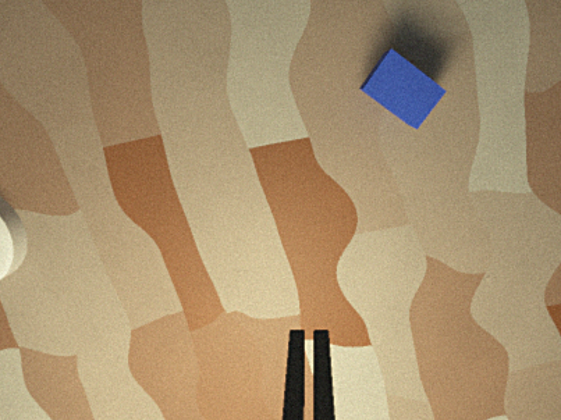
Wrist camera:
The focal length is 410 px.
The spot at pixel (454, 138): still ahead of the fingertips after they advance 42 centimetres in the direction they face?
no
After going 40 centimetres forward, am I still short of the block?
no
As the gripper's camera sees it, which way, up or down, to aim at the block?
up
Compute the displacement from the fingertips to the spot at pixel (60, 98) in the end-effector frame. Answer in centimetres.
19.7 centimetres to the left / 8.3 centimetres up / 20.9 centimetres forward
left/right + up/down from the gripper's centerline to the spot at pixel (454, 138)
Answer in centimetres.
11.5 centimetres to the right / 5.2 centimetres up
